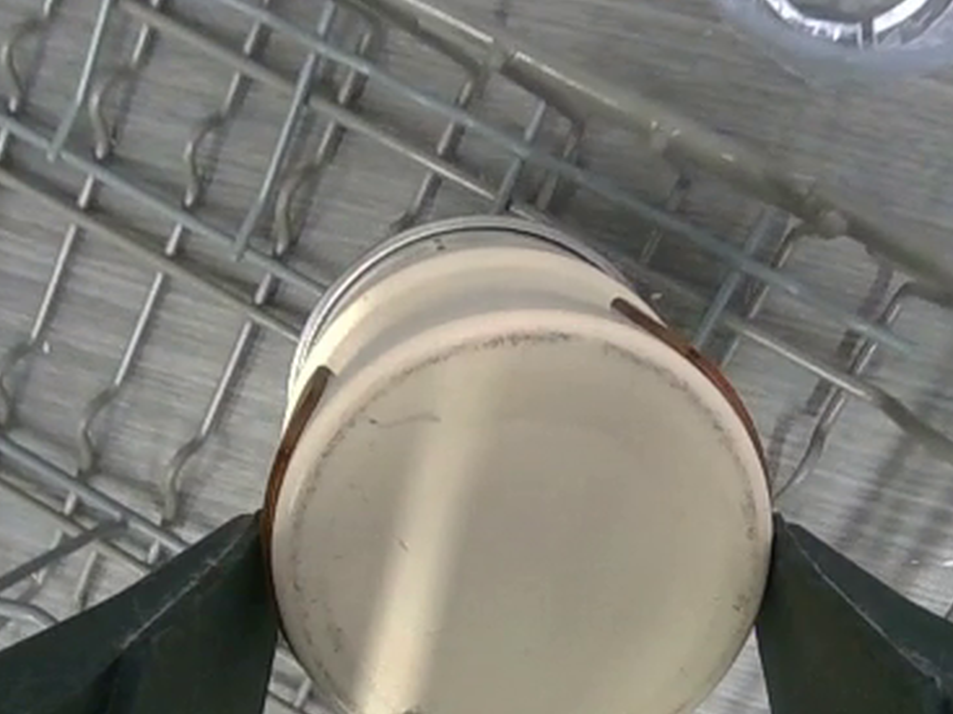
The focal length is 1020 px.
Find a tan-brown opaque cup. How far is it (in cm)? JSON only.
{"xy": [523, 567], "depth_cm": 12.5}
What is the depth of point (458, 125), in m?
0.256
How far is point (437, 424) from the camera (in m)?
0.119
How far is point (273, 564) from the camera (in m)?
0.125
